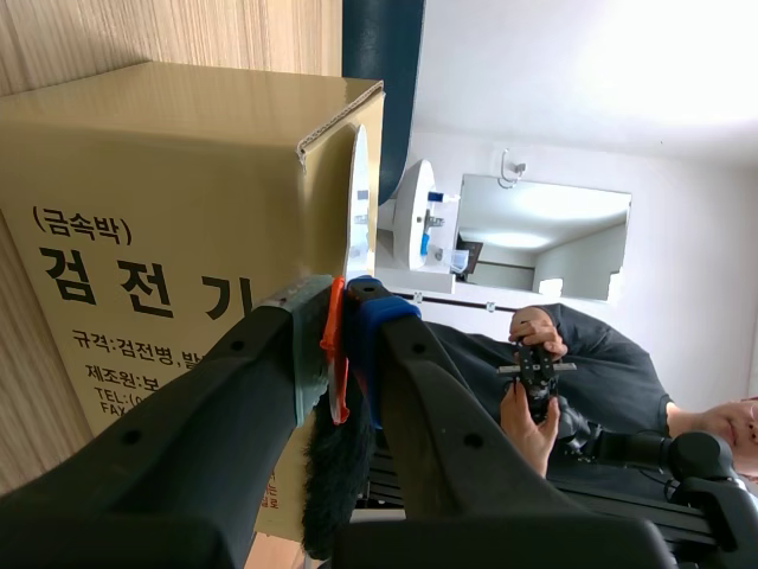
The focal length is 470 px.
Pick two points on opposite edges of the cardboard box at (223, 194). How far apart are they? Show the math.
Actual size ≈ 13.4 cm
Opposite edges: (29, 274), (380, 131)
Size in the image = √((380 − 29)² + (274 − 131)²) = 379 px
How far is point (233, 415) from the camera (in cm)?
7.3
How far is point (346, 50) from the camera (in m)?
0.509
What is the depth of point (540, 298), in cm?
257.5
